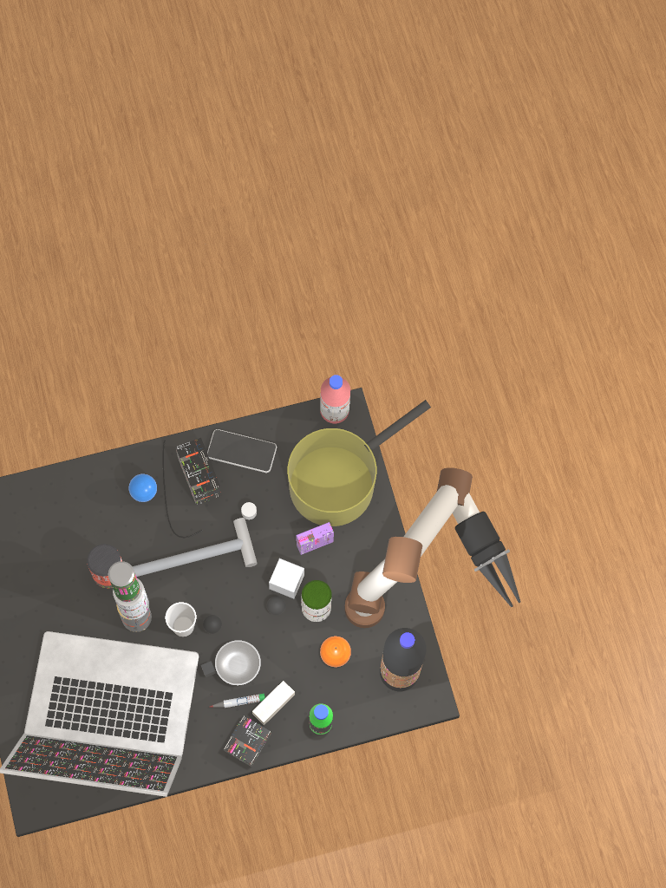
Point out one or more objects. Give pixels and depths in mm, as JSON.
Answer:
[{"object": "pot", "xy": [337, 472], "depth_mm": 3946}]

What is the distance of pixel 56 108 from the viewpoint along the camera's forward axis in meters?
5.200

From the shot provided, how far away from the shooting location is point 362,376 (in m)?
4.919

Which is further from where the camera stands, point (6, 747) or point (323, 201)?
point (323, 201)

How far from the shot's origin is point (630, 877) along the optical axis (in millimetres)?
4457

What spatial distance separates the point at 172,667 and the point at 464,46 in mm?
2420

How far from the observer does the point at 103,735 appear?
3.725m

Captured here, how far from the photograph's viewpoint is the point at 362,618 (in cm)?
379.8

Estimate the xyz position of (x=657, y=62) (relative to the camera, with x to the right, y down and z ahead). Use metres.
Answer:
(1.003, -1.180, 5.288)

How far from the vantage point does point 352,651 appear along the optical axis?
3808 millimetres

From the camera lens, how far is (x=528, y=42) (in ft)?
17.405

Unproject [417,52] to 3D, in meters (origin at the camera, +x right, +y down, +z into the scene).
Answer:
(0.261, -1.209, 5.286)

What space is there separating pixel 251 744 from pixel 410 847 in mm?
947

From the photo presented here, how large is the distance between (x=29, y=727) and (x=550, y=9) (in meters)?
2.883

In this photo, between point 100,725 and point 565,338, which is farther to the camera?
point 565,338

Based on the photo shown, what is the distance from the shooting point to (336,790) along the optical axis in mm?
4521

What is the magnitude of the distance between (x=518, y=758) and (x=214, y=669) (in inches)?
45.08

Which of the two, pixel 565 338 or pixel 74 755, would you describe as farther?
pixel 565 338
